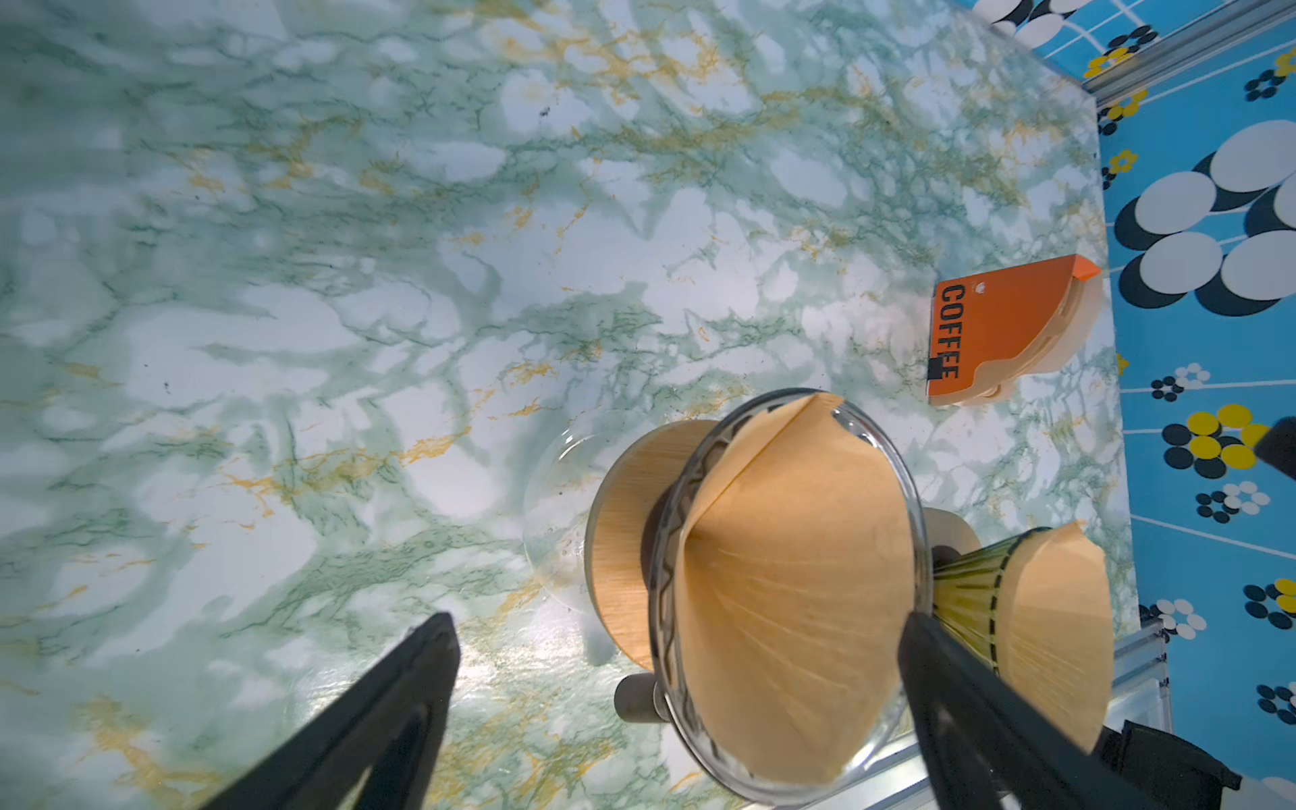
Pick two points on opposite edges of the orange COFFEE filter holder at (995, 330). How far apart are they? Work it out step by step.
Physical size ≈ 9.2 cm
Edge pixels: (1002, 269), (1024, 375)
Size in pixels = sqrt((1024 - 1002)^2 + (375 - 269)^2) = 108 px
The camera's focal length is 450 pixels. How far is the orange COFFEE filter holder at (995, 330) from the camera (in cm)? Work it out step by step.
Depth = focal length * physical size / size in pixels = 450 * 9.2 / 108 = 38.3 cm
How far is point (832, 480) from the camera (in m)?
0.162
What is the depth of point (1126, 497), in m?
0.609
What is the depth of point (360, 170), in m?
0.254
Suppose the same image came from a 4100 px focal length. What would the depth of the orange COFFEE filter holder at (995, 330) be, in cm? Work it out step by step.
Depth = focal length * physical size / size in pixels = 4100 * 9.2 / 108 = 349.3 cm
